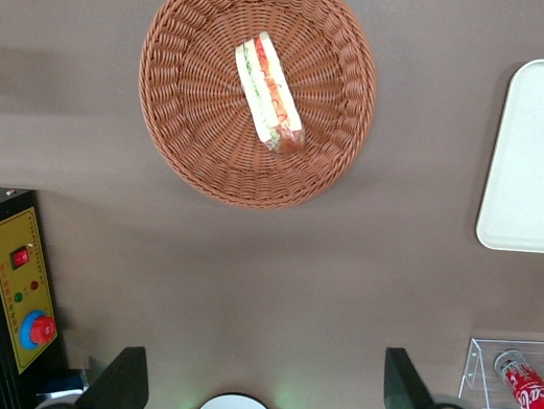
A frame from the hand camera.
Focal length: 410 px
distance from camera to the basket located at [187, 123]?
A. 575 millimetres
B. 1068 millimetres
A
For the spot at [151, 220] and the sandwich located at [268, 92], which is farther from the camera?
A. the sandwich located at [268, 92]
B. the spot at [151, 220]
B
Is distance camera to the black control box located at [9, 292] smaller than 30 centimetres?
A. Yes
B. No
B
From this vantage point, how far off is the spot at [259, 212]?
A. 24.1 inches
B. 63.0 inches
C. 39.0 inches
A
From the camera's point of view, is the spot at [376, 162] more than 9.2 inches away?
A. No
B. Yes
B
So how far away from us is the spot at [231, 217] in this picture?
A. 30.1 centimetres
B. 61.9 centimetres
B
